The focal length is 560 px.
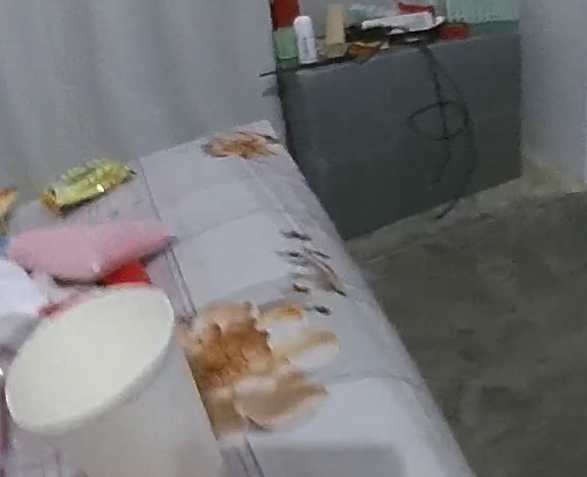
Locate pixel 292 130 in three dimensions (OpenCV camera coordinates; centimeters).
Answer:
(-0.5, -24.3, 122.4)

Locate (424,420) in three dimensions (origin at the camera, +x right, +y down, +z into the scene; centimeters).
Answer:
(5.3, 7.3, 21.1)

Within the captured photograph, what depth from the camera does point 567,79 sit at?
1.251 m

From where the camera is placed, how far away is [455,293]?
3.400 ft

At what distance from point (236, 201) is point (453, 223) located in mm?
921

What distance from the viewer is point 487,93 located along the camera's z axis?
49.35 inches

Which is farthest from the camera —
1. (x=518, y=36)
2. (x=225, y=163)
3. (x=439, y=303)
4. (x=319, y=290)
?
(x=518, y=36)

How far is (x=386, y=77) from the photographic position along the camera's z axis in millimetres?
1137

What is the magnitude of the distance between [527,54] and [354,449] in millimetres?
1389

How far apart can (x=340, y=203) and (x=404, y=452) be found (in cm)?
104.4

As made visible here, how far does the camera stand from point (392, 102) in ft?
3.820

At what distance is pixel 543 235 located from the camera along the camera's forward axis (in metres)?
1.150

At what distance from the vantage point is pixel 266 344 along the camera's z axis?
0.274 metres

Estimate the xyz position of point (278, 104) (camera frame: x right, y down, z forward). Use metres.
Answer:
(-0.035, -0.303, 1.216)

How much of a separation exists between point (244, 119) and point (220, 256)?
88.8cm

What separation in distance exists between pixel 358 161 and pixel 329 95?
16.7 cm

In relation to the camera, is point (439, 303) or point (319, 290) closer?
point (319, 290)

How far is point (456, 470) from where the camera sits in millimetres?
186

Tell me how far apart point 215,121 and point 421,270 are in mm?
541

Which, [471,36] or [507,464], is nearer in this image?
[507,464]

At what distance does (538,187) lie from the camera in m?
1.342

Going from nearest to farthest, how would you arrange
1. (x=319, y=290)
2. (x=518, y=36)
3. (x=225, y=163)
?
(x=319, y=290), (x=225, y=163), (x=518, y=36)
